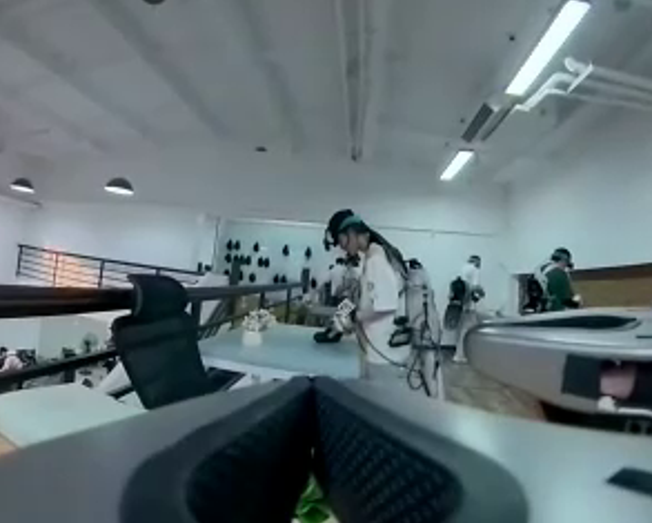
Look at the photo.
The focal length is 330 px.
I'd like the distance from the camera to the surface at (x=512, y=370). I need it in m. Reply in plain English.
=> That's 0.17 m.
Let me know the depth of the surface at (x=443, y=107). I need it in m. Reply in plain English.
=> About 3.87 m from the camera.
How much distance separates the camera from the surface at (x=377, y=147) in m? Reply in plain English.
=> Depth: 5.34 m.
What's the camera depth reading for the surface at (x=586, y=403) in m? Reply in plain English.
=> The surface at (x=586, y=403) sits about 0.13 m away.
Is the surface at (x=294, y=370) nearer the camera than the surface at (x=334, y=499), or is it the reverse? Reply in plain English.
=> That's the surface at (x=334, y=499).
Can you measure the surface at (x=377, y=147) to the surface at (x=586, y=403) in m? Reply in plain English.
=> ~5.62 m
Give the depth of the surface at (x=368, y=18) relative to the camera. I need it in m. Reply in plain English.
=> I'd say 2.43 m.
